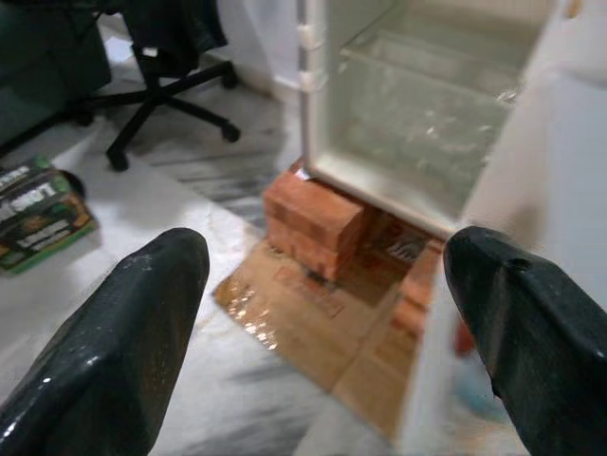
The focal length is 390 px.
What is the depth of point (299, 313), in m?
0.882
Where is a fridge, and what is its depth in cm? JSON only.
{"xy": [427, 123], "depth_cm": 70.2}
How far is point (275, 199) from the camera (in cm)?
84.3
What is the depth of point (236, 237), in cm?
103.3
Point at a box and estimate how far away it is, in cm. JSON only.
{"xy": [38, 214], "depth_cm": 94.2}
